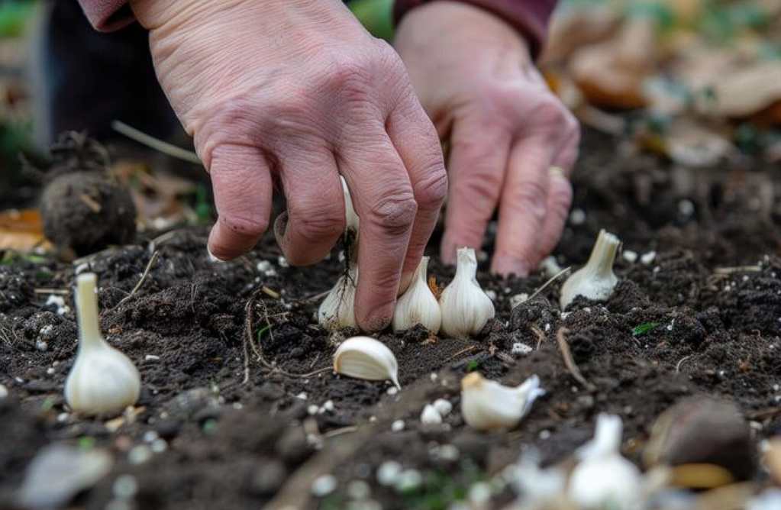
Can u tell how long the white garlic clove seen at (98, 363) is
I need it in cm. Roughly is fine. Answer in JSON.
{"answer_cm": 5}
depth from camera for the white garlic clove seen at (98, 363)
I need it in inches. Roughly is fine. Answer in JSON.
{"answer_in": 19}
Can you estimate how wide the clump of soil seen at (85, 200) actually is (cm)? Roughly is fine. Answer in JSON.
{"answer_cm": 4}
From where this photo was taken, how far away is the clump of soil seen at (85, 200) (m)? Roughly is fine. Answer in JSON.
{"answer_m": 0.65}
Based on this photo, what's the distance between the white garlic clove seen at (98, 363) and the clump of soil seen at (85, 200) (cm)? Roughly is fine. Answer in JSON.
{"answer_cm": 19}
